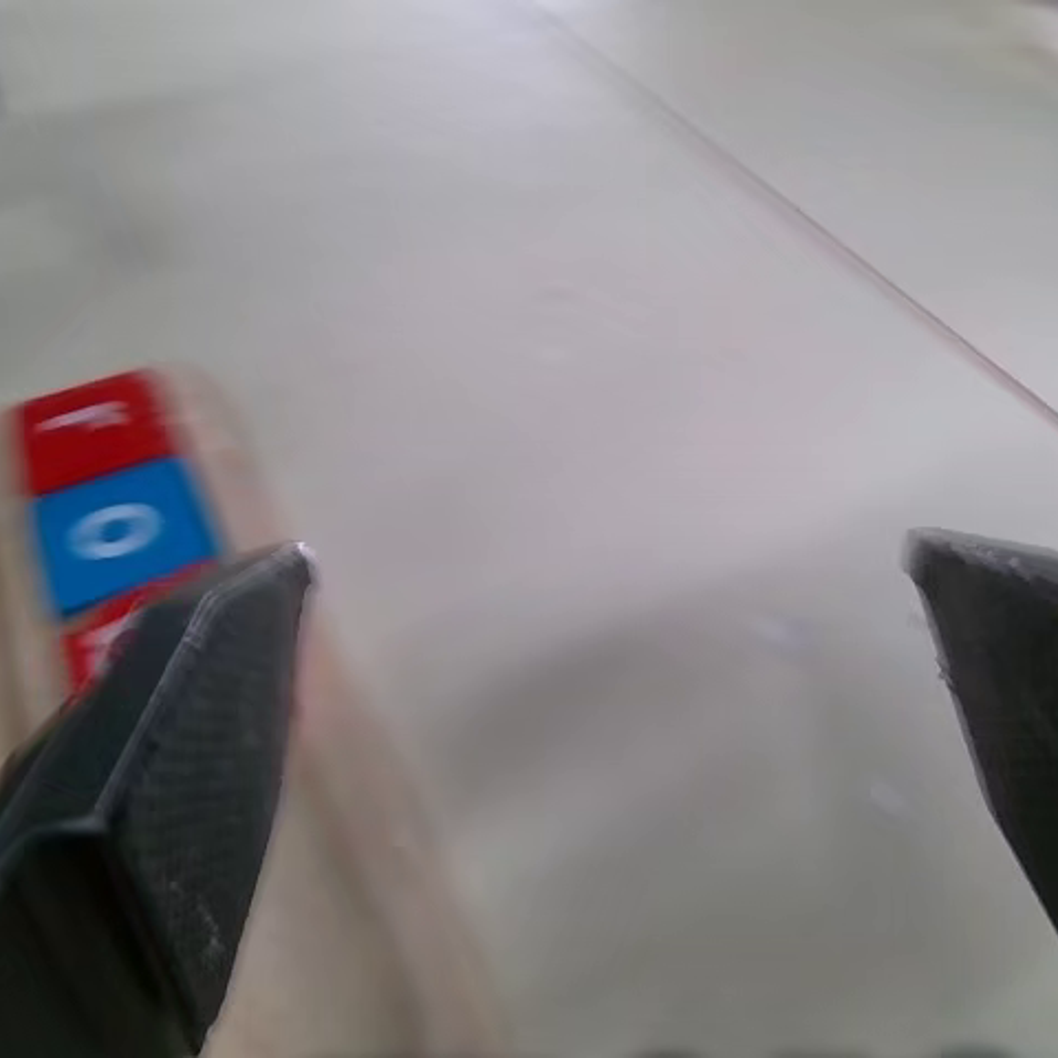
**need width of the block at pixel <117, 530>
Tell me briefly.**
The real-world width of the block at pixel <117, 530> is close to 30 millimetres.

